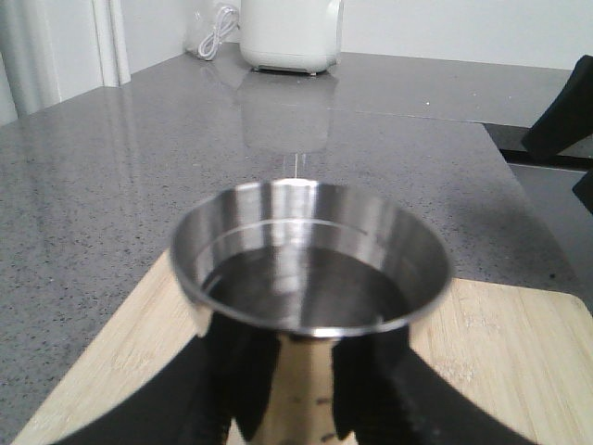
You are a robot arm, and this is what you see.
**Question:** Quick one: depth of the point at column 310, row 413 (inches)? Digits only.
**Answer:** 3

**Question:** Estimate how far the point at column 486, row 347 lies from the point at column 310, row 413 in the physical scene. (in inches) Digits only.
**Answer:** 8

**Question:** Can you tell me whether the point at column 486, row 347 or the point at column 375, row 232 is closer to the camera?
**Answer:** point at column 375, row 232

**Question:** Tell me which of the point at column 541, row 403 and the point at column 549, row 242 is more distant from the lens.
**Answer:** point at column 549, row 242

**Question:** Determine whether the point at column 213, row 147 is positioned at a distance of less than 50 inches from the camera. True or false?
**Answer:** True.

